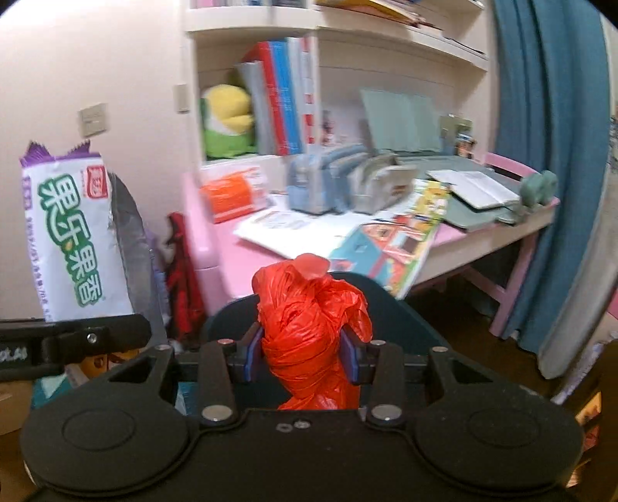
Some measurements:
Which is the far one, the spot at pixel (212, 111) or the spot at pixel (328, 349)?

The spot at pixel (212, 111).

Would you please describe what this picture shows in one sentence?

A black gripper holds a crumpled red plastic bag over a dark bin, with a cluttered pink desk, shelves of books and a curtain in the background.

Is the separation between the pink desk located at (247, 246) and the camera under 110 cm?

Yes.

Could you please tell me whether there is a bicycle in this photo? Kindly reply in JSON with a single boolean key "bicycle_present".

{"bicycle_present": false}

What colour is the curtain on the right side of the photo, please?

Blue

